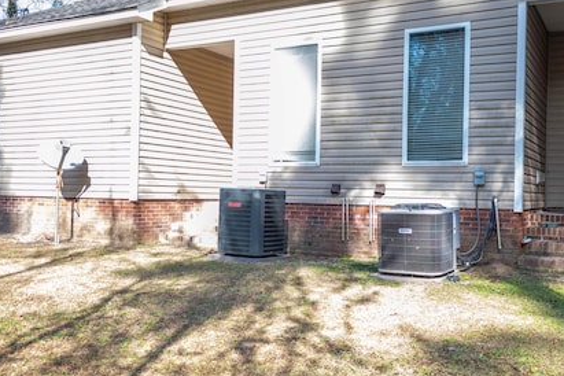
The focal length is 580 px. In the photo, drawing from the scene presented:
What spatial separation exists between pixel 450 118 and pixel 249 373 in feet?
15.2

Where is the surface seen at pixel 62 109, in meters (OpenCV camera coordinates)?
(-3.48, -1.26, 9.61)

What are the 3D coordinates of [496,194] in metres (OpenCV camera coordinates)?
(2.44, 0.07, 6.50)

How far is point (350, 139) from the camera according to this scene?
7543 mm

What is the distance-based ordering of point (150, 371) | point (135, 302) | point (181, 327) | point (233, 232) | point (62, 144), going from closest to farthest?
point (150, 371) < point (181, 327) < point (135, 302) < point (233, 232) < point (62, 144)

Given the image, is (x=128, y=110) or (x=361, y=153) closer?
(x=361, y=153)

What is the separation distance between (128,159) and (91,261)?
2169mm

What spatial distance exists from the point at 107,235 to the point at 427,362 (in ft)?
21.6

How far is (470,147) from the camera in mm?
6689

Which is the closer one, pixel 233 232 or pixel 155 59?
pixel 233 232

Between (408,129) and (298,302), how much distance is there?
3187mm

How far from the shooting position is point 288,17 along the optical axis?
8049 millimetres

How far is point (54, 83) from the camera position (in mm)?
9730

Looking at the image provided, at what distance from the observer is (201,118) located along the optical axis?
32.5 feet

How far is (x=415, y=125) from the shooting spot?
7108 millimetres

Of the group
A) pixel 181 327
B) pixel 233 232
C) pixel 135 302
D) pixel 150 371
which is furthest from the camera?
pixel 233 232

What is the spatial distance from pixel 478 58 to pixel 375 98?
4.45ft

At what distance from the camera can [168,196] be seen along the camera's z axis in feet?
30.2

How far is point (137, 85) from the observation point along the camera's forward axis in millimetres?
8727

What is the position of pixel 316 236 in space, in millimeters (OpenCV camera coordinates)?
(461, 647, 7746)

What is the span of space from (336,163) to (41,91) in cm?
531

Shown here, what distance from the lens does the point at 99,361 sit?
3458mm
